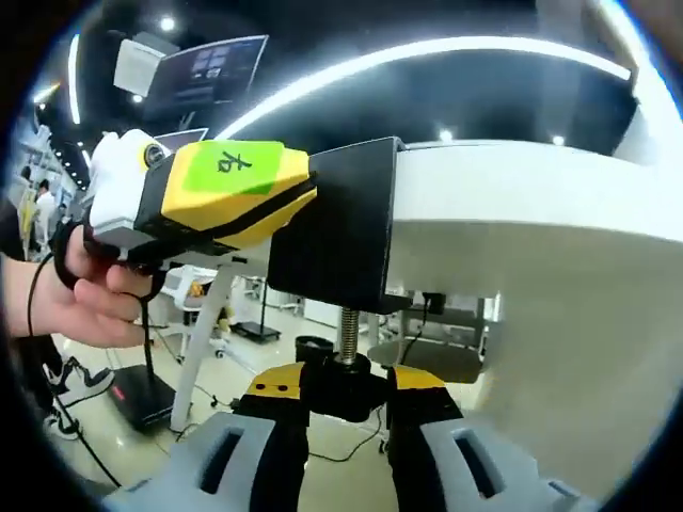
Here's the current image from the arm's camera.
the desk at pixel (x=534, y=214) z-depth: 1.6in
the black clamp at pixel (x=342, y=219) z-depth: 2.6in
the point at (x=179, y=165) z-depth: 2.0in
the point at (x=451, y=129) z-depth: 99.0in
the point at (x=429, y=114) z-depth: 93.2in
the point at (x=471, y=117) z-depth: 86.1in
